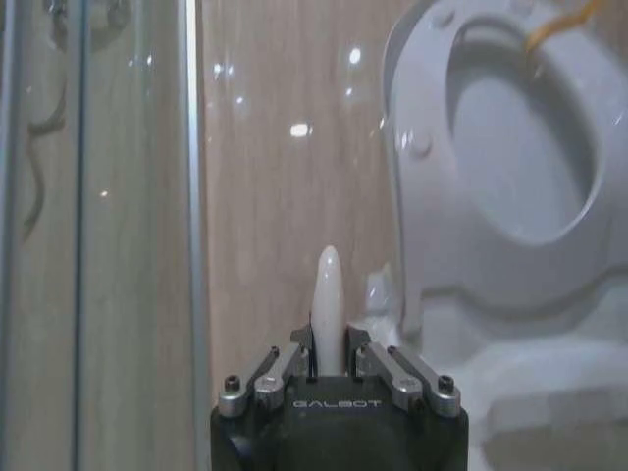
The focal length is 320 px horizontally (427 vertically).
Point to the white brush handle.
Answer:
(327, 309)

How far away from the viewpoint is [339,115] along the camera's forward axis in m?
0.86

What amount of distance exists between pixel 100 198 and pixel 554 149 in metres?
0.95

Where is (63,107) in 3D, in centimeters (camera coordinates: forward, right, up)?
(78.5, -63.4, 25.2)

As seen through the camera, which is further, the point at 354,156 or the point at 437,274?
the point at 354,156

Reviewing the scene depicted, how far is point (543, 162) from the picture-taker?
52.6 centimetres

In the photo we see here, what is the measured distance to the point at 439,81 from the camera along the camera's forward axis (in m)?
0.50

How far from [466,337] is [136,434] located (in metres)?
0.72

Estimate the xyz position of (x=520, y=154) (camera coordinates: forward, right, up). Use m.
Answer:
(0.535, 0.344, 0.111)

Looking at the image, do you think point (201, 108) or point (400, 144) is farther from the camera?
point (201, 108)

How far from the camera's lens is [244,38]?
913mm

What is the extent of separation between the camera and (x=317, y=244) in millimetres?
804

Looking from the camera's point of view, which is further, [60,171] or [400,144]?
[60,171]

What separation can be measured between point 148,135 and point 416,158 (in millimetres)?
704

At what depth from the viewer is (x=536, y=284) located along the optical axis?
1.416 feet

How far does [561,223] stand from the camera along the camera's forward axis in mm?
496

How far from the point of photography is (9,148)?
814 mm

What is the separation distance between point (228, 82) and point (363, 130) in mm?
394
